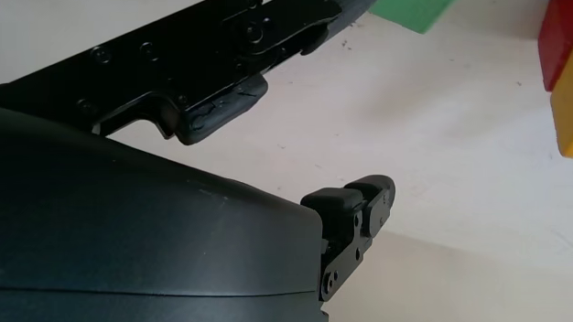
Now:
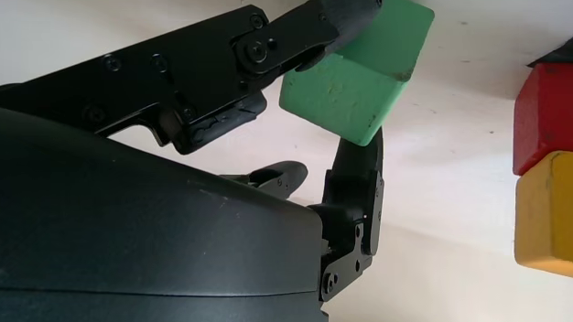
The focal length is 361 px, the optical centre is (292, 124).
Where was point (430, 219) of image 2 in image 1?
[466, 223]
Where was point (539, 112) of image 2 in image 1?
[560, 22]
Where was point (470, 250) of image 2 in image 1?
[509, 266]
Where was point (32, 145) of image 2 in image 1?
on the gripper
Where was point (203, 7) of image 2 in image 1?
out of view
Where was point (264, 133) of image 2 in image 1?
[310, 120]
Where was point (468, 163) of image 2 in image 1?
[500, 131]
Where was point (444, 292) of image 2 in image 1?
[487, 311]
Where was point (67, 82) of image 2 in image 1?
on the gripper
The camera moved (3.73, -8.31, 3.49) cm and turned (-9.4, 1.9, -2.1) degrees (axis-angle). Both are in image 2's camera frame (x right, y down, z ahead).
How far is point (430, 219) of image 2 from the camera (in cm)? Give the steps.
In image 1: (466, 223)
Lens distortion: small
Without the rotation = (466, 223) rotated by (9.4, -1.9, 2.1) degrees = (444, 166)
Shift in y = 166 - 219 = -53 px
Pixels from centre = 166 - 124 = 42 px
Depth = (focal length × move down - pixels from centre × move ahead) / shift = (361 × (-8.31) - 42 × 3.49) / (-53) = (-2999.91 - 146.58) / (-53) = -3146.49 / (-53) = 59.4 cm
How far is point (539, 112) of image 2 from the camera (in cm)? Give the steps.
In image 1: (560, 22)
Lens distortion: small
Without the rotation = (560, 22) rotated by (9.4, -1.9, 2.1) degrees = (562, -32)
Shift in y = -32 - 112 = -144 px
Pixels from centre = -32 - 124 = -156 px
Depth = (focal length × move down - pixels from centre × move ahead) / shift = (361 × (-8.31) - (-156) × 3.49) / (-144) = (-2999.91 - (-544.44)) / (-144) = -2455.47 / (-144) = 17.1 cm
